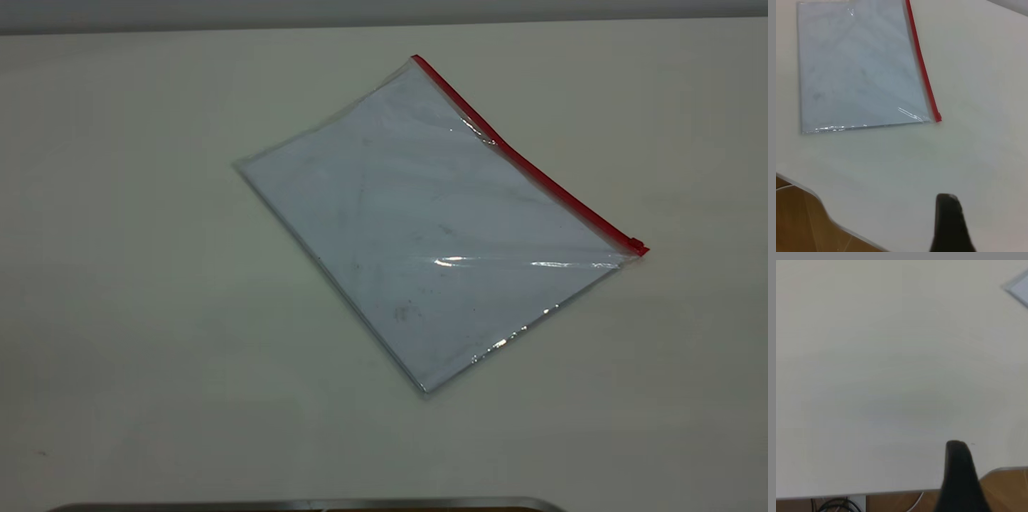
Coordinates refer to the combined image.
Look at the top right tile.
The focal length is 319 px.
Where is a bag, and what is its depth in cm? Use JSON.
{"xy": [857, 68], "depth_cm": 59.6}
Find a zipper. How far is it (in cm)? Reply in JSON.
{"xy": [922, 62], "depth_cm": 61.9}
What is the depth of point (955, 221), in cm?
10.1
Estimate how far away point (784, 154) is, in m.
0.50
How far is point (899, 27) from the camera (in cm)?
66.3
